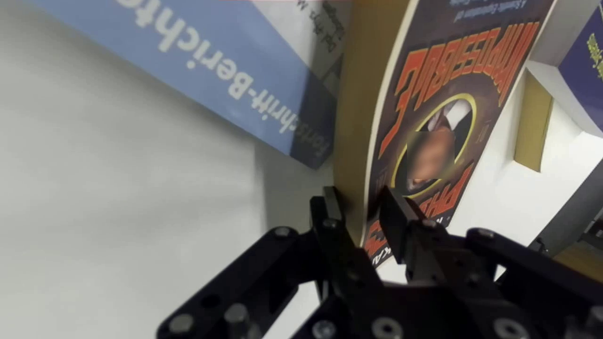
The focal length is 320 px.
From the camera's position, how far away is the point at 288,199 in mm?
177

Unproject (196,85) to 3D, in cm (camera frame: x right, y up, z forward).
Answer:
(-3.0, 2.5, 9.5)

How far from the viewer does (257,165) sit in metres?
0.154

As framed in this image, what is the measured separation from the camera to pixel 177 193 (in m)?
0.139

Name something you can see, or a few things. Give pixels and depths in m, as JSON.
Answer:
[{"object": "pale book", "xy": [226, 70], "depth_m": 0.098}]

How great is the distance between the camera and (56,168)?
110 mm

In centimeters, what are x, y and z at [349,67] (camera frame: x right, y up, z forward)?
(1.9, 3.7, 11.8)

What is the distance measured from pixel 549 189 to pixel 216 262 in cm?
45.3

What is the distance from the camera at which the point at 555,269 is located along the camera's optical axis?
10.0cm

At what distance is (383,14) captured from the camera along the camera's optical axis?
3.96 inches

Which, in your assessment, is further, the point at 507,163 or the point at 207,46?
the point at 507,163

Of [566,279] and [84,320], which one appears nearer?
[566,279]

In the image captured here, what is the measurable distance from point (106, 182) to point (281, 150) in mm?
68

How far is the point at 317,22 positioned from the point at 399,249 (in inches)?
3.70

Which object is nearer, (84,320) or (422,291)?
(422,291)

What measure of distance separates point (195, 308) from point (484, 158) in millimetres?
275

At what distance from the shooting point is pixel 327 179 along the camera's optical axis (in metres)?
0.185

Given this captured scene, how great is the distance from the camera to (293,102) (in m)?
0.123
